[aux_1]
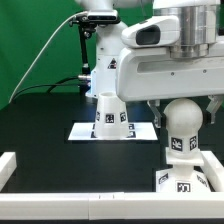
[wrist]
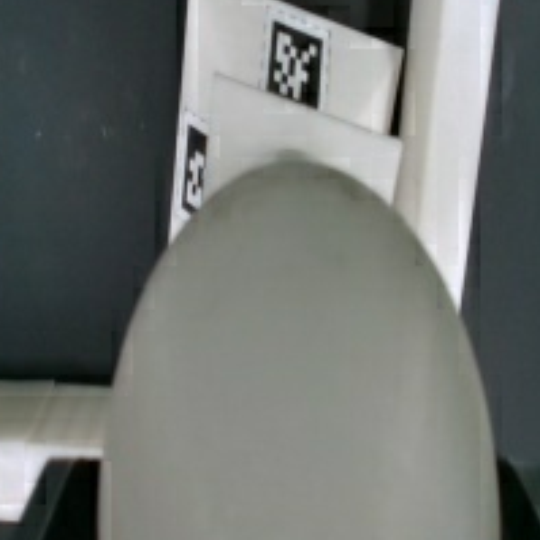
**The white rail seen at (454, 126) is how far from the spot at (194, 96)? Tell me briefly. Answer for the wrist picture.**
That's roughly 100mm.

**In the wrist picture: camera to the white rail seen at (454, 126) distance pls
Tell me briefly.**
Its depth is about 160mm.

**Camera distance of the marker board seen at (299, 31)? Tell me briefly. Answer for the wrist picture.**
The camera is 169mm from the marker board seen at (299, 31).

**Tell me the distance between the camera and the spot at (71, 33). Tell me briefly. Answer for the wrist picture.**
It's 172mm away.

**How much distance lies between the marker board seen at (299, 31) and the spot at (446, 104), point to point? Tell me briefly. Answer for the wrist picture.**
That's roughly 57mm.

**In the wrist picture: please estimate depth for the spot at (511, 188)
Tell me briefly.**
Estimated at 197mm.

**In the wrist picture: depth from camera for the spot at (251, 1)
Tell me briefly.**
Close to 166mm.

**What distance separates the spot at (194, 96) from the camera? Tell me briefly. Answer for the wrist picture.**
Roughly 171mm from the viewpoint.

